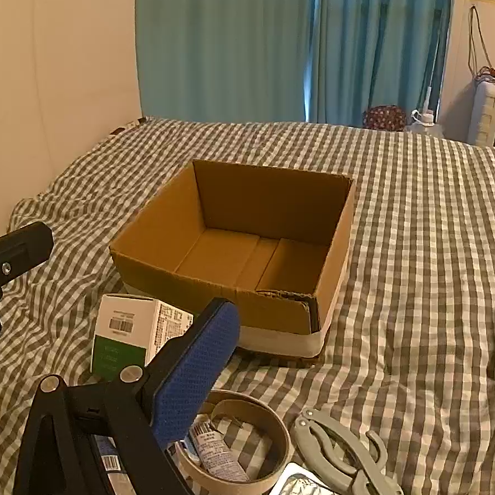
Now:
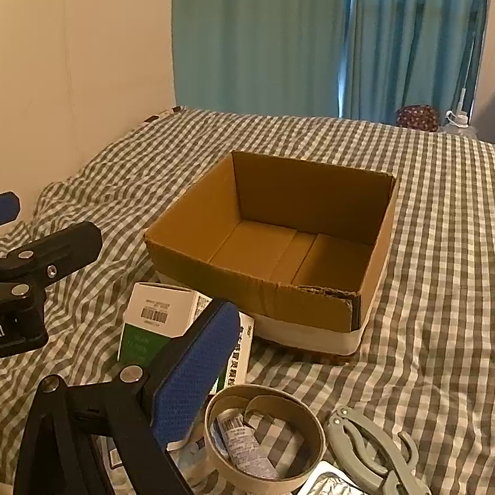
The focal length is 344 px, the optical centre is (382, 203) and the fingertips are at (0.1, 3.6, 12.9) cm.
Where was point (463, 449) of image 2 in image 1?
[432, 447]
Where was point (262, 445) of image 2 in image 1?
[232, 449]
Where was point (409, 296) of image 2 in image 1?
[372, 297]
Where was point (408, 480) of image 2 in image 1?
[377, 479]
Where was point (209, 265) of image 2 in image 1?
[173, 275]
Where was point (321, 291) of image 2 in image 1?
[278, 295]
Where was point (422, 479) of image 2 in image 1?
[392, 477]
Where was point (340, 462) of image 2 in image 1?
[309, 463]
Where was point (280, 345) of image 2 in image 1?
[245, 350]
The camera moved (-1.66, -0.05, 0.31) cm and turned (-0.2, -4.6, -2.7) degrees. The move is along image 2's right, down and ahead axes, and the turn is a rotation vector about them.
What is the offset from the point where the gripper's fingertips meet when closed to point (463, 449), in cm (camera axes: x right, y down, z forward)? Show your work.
In image 1: (432, 447)
Lens distortion: too large to triangulate
Estimated depth ≈ 22.6 cm
Right of the camera ≈ 6.7 cm
Down from the camera ≈ 20.5 cm
Offset = (right, down, depth) − fingertips = (6.7, 20.5, 22.6) − (0.1, 3.6, 12.9) = (6.6, 16.9, 9.7) cm
Would the fingertips close on that exact spot? no
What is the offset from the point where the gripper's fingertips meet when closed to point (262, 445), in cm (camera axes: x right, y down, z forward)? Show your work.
In image 1: (232, 449)
Lens distortion: too large to triangulate
Estimated depth ≈ 19.5 cm
Right of the camera ≈ -8.9 cm
Down from the camera ≈ 17.8 cm
Offset = (right, down, depth) − fingertips = (-8.9, 17.8, 19.5) − (0.1, 3.6, 12.9) = (-9.0, 14.2, 6.6) cm
Would the fingertips close on that exact spot? no
